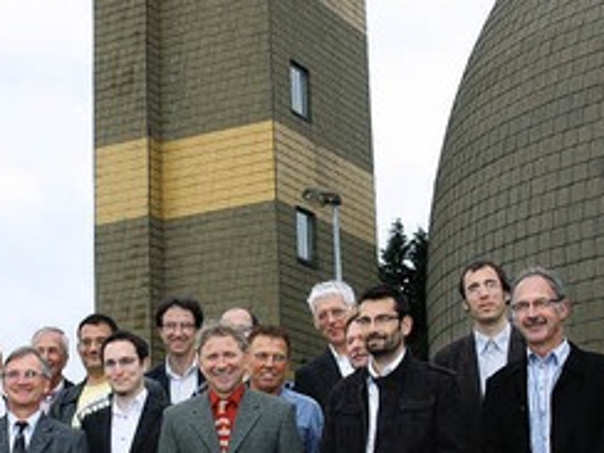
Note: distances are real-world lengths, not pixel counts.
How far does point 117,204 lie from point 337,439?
1827 centimetres

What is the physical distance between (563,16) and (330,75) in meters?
9.14

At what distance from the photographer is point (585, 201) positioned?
16.0m

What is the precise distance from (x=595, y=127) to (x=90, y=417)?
10109 mm

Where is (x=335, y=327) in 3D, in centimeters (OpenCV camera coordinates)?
(17, 52, 762)

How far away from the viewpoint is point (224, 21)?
973 inches

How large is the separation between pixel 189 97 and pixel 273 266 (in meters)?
3.33

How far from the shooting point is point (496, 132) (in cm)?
1755

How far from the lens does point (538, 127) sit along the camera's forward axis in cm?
1684

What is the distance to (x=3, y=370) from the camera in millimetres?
7208

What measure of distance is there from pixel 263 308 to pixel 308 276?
1230 millimetres

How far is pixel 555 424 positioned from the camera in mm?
6122

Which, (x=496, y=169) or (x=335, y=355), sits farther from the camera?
(x=496, y=169)

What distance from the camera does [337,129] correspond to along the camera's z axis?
26.1m

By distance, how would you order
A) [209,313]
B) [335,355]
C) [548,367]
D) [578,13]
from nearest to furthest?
[548,367] < [335,355] < [578,13] < [209,313]

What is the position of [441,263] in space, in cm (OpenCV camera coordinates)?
(171, 46, 1852)

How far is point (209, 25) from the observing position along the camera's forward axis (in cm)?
2489

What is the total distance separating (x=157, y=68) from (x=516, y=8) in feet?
26.9

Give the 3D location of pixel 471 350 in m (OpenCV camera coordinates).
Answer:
(0.80, 0.58, 7.10)

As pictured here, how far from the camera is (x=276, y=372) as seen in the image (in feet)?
23.6

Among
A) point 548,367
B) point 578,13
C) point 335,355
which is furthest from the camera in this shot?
point 578,13

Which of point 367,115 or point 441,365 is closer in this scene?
point 441,365

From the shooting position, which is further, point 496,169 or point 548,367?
point 496,169
